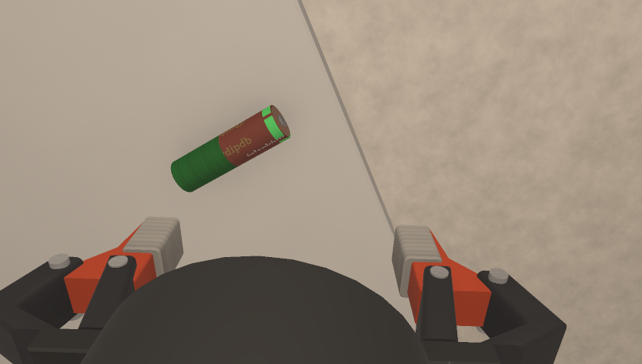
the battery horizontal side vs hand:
left
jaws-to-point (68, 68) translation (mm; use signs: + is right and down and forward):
(-135, -29, +129)
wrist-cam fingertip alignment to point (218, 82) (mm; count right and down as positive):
(-50, -22)
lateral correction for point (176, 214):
left
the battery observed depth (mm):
234
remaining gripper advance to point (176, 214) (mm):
126
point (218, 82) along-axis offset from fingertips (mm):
128
